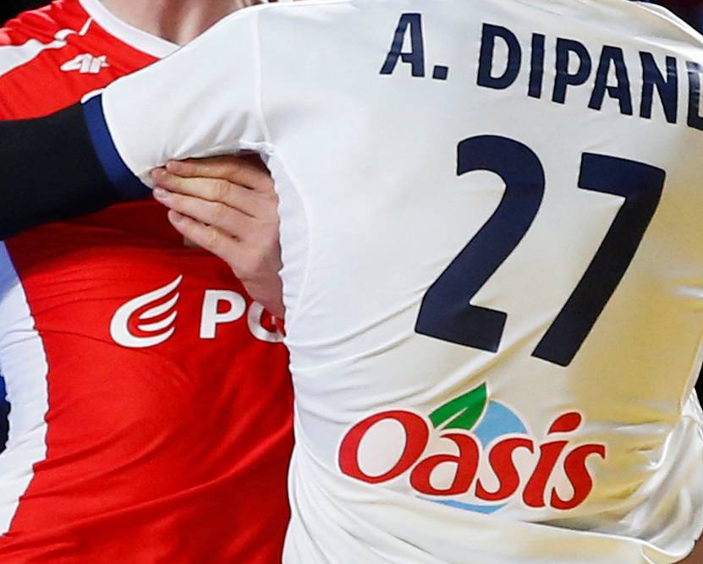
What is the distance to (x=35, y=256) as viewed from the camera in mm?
6046

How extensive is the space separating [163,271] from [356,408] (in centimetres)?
115

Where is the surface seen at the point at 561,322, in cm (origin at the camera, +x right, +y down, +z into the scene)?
(26, 5, 476)

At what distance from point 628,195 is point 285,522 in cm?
123

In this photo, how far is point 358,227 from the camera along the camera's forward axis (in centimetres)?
475

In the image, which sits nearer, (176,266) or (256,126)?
(256,126)

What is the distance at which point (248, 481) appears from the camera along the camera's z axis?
5795 mm

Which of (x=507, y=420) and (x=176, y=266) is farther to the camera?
(x=176, y=266)

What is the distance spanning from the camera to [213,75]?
4.92 meters

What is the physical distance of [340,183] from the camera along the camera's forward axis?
475 centimetres

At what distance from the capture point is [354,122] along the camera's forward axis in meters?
4.72

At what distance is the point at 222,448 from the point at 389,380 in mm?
1070

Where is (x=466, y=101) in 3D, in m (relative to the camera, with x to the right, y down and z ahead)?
(0.14, -0.22, 4.71)

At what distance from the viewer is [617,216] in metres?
4.78

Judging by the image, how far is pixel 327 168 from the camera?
4764 millimetres

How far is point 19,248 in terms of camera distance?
606 cm

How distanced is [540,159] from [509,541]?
1.55 feet

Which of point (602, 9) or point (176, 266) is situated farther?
point (176, 266)

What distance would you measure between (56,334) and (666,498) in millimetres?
1243

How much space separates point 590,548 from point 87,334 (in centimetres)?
130

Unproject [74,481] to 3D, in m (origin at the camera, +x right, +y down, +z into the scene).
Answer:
(-0.42, 0.30, 5.82)
